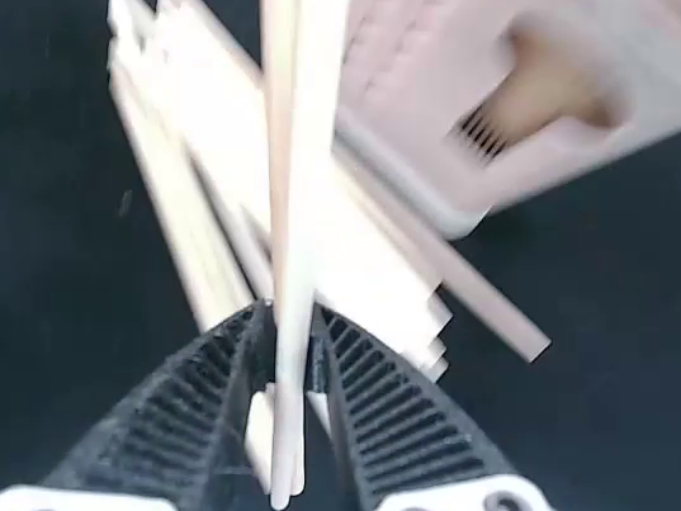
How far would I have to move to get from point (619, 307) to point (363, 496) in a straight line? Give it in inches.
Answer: 11.0
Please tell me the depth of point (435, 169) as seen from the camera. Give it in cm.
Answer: 26.1
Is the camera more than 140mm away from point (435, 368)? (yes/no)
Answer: yes
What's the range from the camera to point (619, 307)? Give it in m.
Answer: 0.317
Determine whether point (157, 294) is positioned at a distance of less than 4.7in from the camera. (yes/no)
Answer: no
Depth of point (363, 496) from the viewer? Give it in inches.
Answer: 3.2
